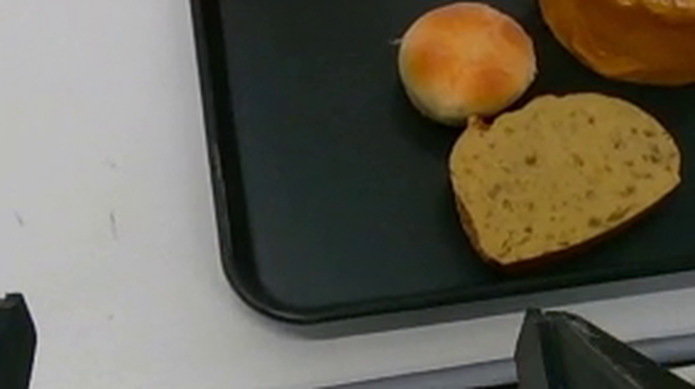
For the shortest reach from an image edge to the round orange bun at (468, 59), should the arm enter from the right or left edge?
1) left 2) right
2
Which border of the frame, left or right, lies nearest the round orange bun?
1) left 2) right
2
